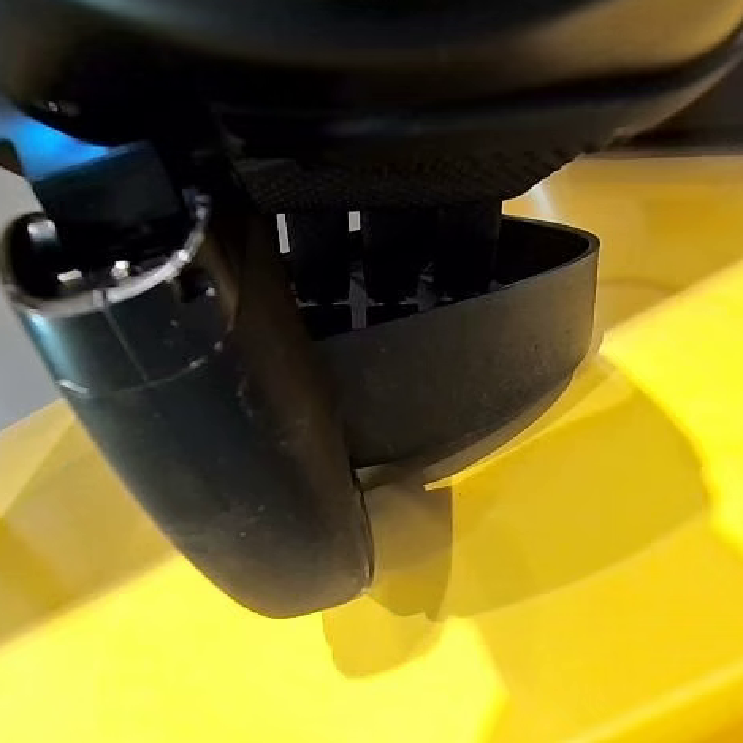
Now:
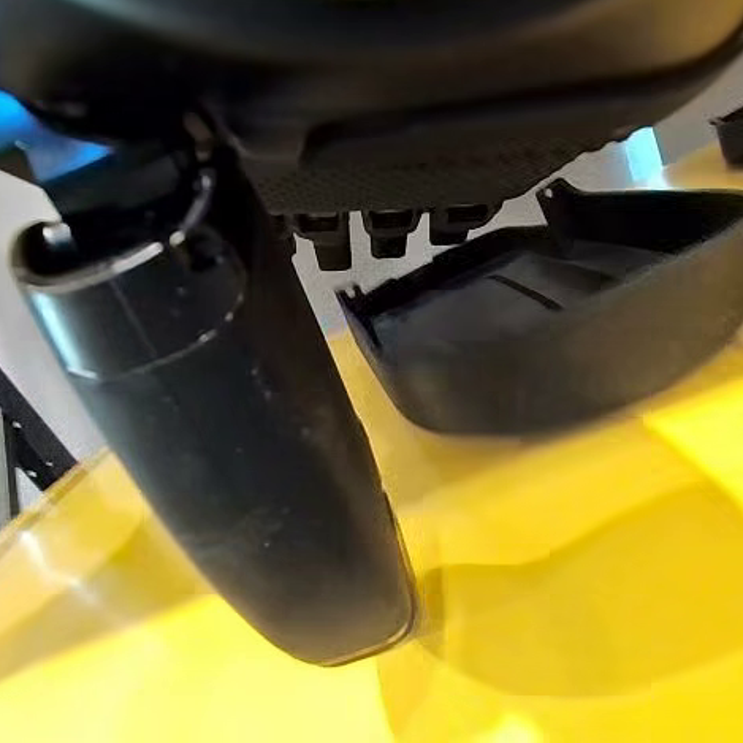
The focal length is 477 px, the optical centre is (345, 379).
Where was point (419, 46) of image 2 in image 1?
on the gripper
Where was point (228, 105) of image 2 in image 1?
on the gripper
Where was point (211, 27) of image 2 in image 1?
on the gripper
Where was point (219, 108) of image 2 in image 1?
on the gripper
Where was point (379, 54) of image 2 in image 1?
on the gripper
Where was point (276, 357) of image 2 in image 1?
on the gripper
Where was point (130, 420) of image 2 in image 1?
on the gripper
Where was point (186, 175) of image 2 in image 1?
on the gripper
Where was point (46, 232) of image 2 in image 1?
on the gripper
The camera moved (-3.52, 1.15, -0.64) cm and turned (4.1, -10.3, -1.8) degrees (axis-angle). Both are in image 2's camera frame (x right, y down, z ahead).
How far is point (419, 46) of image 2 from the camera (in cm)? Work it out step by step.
Same point in image 1: it moves with the camera, so can't triangulate
Depth by eye ≈ 4.4 cm
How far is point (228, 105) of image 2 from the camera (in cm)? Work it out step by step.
Same point in image 1: it moves with the camera, so can't triangulate
Depth by eye ≈ 4.9 cm
